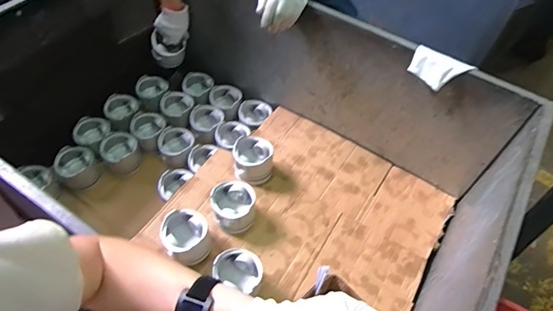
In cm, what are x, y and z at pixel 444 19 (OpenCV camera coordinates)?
(62.7, -50.9, 143.4)

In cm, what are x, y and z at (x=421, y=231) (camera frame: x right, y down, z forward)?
(37.4, 19.7, 99.5)

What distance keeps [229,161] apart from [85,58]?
46.4 cm

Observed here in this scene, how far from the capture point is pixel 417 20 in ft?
4.90

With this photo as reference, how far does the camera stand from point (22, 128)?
1003 mm

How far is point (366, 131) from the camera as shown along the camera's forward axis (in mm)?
1099

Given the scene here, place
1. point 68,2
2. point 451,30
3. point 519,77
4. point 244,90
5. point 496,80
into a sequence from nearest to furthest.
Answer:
point 496,80 → point 68,2 → point 244,90 → point 451,30 → point 519,77

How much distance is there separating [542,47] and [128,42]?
188.1 cm

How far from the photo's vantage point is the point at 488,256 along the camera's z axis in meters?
0.58

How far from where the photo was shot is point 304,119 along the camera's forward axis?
3.975 feet

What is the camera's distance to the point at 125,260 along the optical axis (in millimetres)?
410

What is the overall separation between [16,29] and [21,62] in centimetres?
7.4

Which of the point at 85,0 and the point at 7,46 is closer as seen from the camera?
the point at 7,46

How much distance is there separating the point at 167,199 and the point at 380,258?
568mm

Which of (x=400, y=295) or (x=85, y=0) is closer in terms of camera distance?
(x=400, y=295)

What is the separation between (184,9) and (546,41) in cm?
171.7

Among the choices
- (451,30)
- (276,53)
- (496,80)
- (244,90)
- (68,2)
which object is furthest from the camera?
(451,30)

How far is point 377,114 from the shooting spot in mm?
1029

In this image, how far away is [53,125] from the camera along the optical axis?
1079 mm

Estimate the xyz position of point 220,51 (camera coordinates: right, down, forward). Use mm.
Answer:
(-188, -348, 1293)

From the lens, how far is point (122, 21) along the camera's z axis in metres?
1.05

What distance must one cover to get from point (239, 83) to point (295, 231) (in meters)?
0.57
